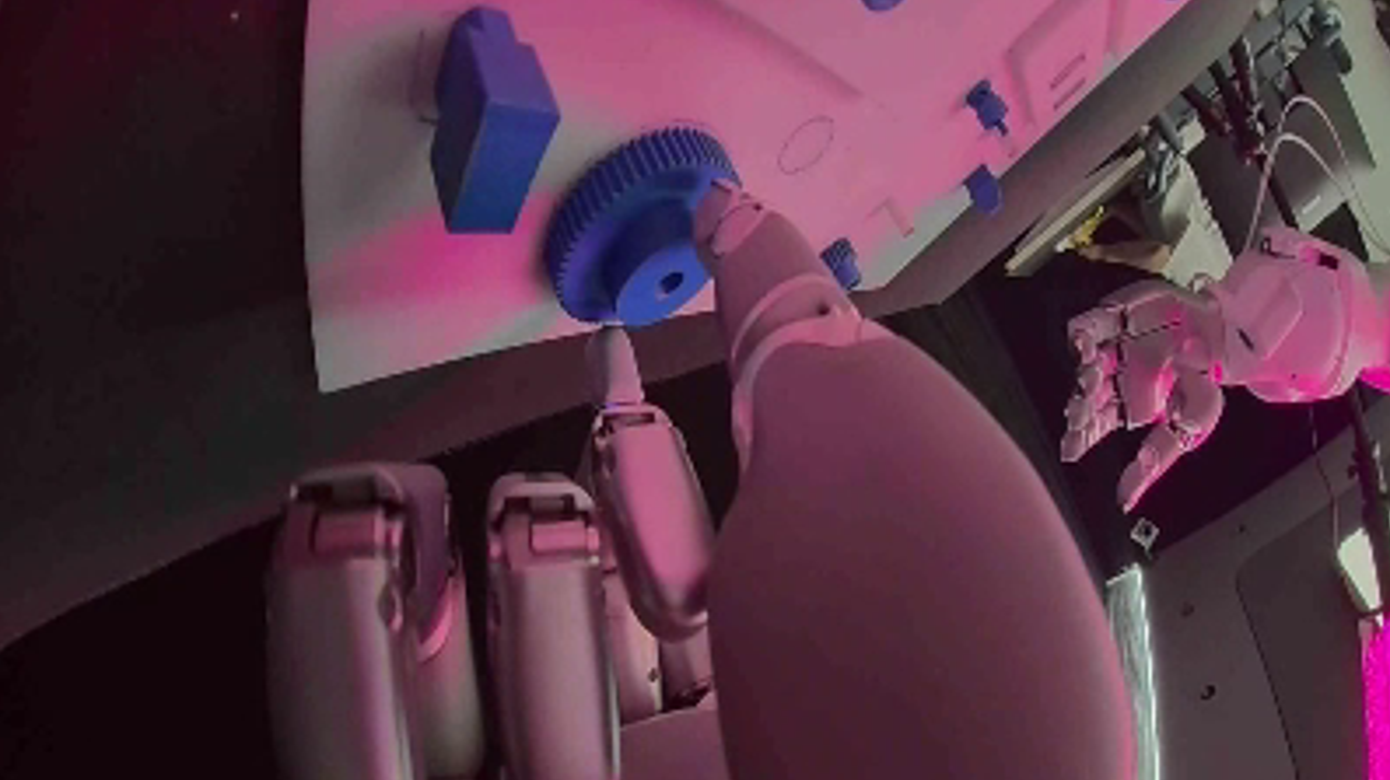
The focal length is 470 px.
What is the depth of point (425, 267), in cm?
10.2
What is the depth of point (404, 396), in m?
0.140
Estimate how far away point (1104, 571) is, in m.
1.951
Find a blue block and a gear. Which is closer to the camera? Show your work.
Blue block: pixel (488, 117), depth ≈ 5.6 cm
Gear: pixel (638, 229), depth ≈ 11.8 cm
Compare the depths: 5.6 < 11.8
Closer: blue block
